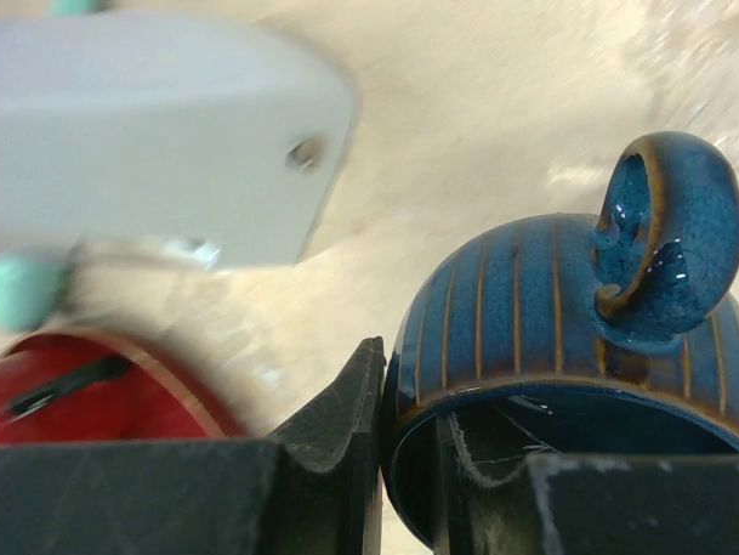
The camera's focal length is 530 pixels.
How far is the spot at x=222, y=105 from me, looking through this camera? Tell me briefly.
19.9cm, roughly.
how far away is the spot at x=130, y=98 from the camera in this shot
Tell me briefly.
Roughly 17.2cm.
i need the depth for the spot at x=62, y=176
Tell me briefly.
16.8cm from the camera.
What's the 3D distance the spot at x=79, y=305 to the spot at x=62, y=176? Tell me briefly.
About 25.8cm, straight-line.
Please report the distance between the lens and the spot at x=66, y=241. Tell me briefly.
18.2cm, roughly.
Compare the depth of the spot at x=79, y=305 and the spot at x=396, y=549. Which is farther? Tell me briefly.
The spot at x=79, y=305 lies farther out.
